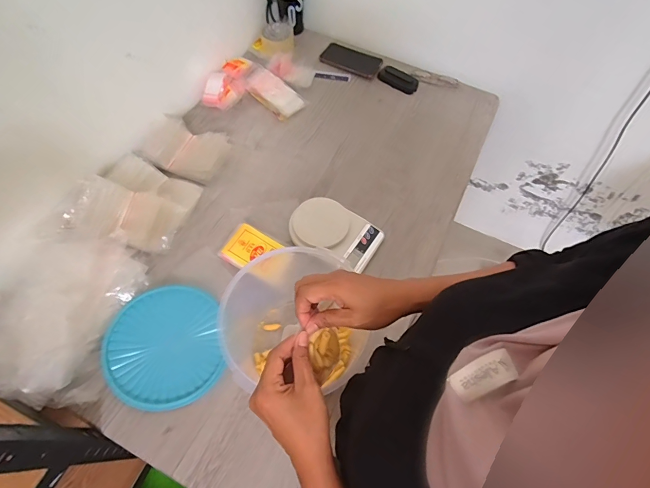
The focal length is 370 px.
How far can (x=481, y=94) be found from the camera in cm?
98.6

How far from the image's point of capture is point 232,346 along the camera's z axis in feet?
2.196

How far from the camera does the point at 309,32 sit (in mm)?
1057

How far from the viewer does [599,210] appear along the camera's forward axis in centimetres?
118.2

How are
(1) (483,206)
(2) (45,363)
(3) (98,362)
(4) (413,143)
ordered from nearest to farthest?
(2) (45,363), (3) (98,362), (4) (413,143), (1) (483,206)

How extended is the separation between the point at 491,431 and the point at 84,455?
610mm

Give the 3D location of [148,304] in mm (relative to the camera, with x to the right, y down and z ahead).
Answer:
(-324, 110, 678)

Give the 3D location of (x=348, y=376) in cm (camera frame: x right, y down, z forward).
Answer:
(3.0, 17.0, 47.6)

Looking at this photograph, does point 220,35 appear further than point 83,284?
Yes

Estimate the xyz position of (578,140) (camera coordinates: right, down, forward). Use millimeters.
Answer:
(720, -295, 1052)

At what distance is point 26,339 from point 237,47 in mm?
843

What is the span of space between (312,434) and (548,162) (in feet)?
3.693

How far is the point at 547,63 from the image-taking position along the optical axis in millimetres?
910

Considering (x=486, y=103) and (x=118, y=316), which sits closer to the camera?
(x=118, y=316)

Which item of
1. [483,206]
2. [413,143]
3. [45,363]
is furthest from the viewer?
[483,206]

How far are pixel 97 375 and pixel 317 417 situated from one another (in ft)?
1.488

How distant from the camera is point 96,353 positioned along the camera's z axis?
632 mm

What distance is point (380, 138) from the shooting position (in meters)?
0.880

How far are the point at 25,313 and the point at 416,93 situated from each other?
0.949 meters

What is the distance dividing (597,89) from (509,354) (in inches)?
39.37

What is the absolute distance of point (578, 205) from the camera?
1.205 meters

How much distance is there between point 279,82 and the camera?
0.915m

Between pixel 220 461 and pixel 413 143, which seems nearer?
pixel 220 461
